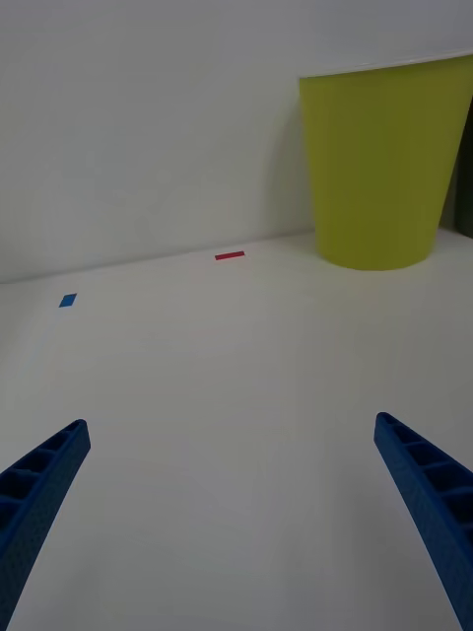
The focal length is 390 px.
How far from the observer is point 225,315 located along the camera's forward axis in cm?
44.9

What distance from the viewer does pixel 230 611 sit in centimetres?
18.4

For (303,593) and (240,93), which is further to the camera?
(240,93)

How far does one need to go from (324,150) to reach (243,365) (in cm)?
27.2

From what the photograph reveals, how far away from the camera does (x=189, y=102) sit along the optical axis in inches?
20.66

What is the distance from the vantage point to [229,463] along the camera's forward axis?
0.865ft

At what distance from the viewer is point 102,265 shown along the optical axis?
0.630 metres

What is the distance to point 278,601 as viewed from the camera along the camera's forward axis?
0.185m

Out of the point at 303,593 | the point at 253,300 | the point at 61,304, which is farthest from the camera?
the point at 61,304

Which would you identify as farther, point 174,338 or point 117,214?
point 117,214

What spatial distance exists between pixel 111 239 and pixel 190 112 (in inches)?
8.72

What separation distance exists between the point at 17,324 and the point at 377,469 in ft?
1.511

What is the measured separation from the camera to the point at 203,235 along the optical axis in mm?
624

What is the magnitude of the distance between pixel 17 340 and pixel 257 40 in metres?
0.486

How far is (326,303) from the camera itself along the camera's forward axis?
444mm

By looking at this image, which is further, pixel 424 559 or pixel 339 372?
pixel 339 372

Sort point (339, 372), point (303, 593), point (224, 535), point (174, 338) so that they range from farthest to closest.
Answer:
1. point (174, 338)
2. point (339, 372)
3. point (224, 535)
4. point (303, 593)

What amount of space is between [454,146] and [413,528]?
0.413 metres

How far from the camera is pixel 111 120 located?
52.5cm

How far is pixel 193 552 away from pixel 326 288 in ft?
1.111

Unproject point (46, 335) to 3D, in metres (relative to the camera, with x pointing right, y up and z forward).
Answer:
(-0.228, -0.022, 0.466)

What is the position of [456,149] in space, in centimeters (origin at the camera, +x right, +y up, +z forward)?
(25.8, 19.6, 44.7)

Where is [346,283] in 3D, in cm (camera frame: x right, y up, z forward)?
(13.8, 4.2, 47.9)
